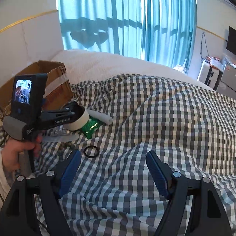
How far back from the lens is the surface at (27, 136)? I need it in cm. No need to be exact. about 14 cm
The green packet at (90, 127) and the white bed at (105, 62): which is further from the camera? the white bed
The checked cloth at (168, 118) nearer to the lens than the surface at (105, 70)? yes
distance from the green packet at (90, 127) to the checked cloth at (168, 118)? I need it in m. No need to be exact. about 0.21 m
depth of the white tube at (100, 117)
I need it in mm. about 312 mm
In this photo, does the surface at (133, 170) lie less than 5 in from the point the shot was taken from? no
